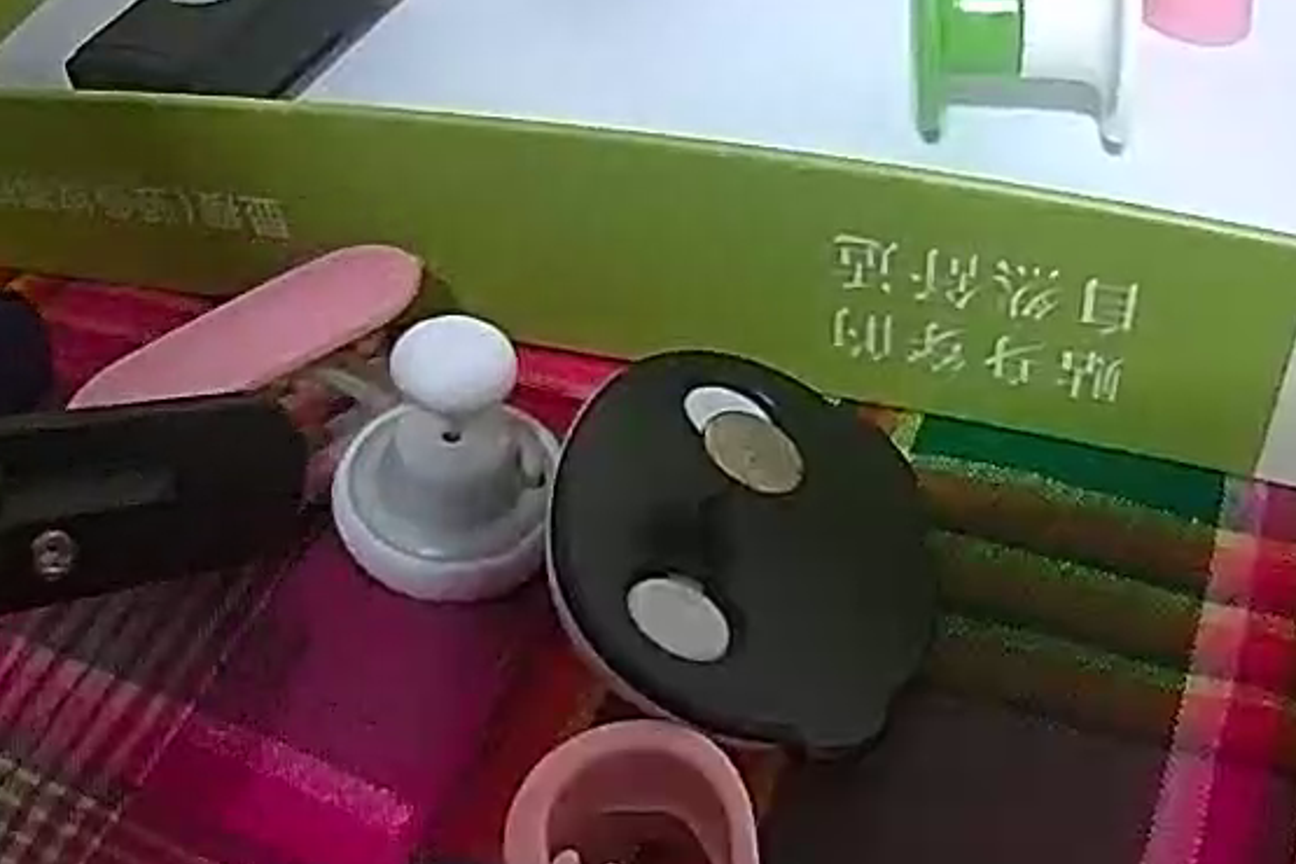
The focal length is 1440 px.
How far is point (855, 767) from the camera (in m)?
0.138
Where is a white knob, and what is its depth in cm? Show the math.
Pixel: (449, 484)
Endpoints: (426, 600), (465, 316)
Size in the image = √((465 − 426)² + (600 − 316)²) = 287 px
True size ≈ 2.9 cm
Distance from the camera = focal length × true size / size in the image = 1440 × 2.9 / 287 = 14.6 cm
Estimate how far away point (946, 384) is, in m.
0.159
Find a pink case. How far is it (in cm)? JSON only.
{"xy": [258, 332], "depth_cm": 15.6}
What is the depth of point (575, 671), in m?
0.149
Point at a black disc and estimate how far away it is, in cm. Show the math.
Pixel: (741, 554)
Endpoints: (559, 471), (932, 637)
Size in the image = √((932 − 559)² + (637 − 471)²) = 408 px
True size ≈ 3.9 cm
Distance from the camera = focal length × true size / size in the image = 1440 × 3.9 / 408 = 13.8 cm
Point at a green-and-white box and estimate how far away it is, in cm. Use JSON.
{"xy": [584, 204], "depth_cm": 15.6}
